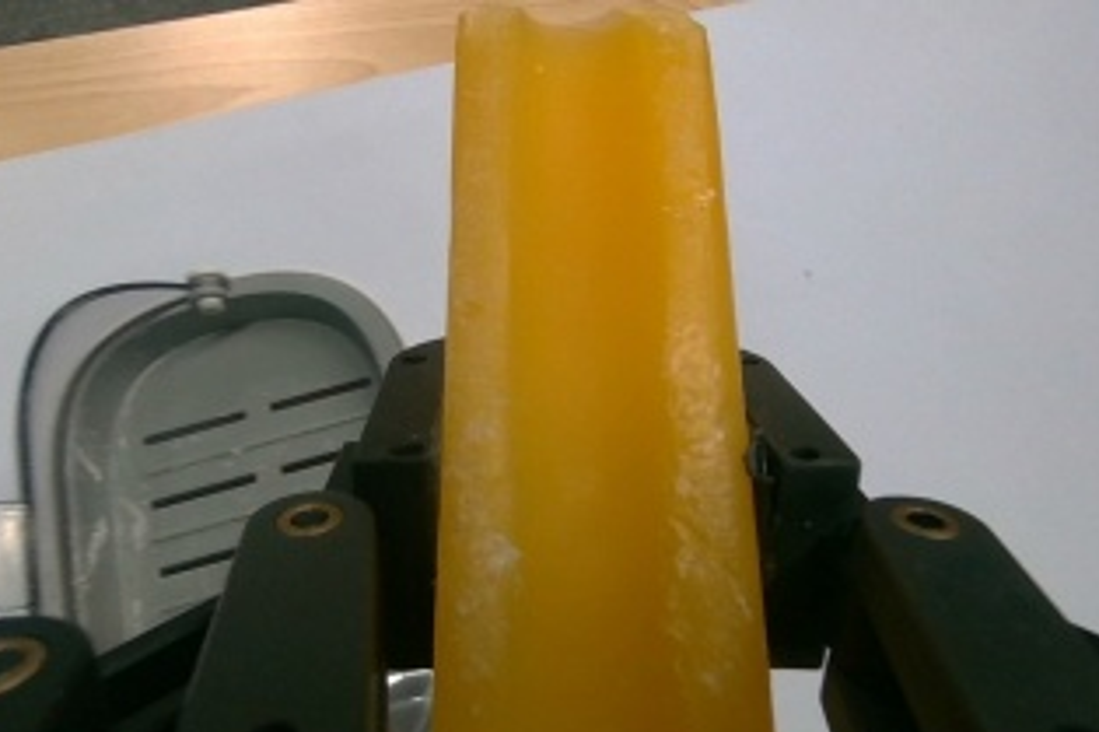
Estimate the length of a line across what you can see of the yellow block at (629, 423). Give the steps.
Real size ≈ 3.1 cm
Endpoints: (446, 423), (743, 423)
Size in the image = 743 − 446 = 297 px
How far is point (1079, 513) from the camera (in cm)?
27.4
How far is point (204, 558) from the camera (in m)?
0.174
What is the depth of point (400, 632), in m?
0.084
